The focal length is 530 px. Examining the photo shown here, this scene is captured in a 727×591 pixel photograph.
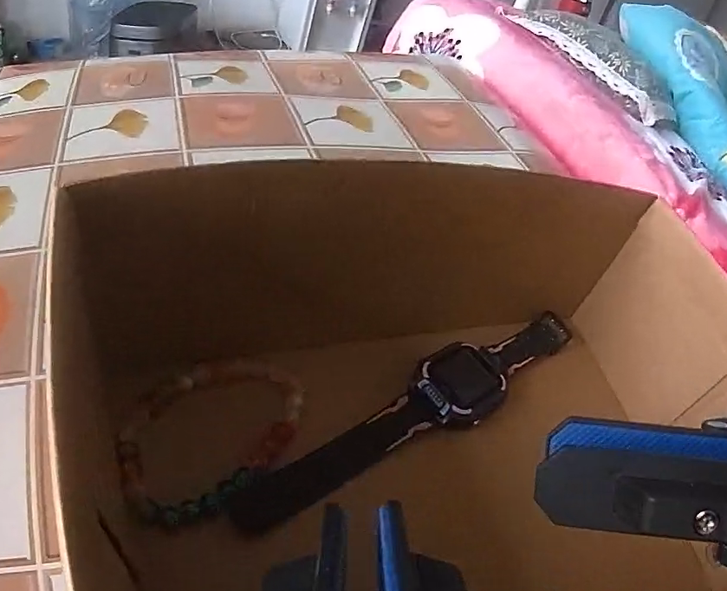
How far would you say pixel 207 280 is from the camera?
22.0 centimetres

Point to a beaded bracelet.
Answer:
(207,443)

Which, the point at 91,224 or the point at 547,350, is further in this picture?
the point at 547,350

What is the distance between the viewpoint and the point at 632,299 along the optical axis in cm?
30.2

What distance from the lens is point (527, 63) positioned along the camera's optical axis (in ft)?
2.10

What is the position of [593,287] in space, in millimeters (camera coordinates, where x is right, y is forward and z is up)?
(153, 333, 10)

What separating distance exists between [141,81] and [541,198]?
399mm

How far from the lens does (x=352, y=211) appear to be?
0.23 metres

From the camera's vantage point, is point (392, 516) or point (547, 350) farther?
point (547, 350)

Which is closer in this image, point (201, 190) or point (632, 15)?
point (201, 190)

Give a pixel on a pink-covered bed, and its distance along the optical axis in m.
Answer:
(655,158), 0.536 m

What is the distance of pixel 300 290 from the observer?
0.809ft

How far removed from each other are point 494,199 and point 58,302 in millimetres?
192

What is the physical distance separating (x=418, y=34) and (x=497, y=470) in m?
0.74

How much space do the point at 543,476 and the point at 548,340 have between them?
226 millimetres

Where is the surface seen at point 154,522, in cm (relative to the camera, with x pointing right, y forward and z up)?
(-8.8, 19.5, -9.2)

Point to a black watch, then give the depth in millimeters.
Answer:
(444, 401), 261 millimeters

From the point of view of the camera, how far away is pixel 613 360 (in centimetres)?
31.9

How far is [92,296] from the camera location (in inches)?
7.79

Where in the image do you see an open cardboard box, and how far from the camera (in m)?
(316, 225), 0.223 m

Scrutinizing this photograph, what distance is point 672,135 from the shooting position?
672 millimetres
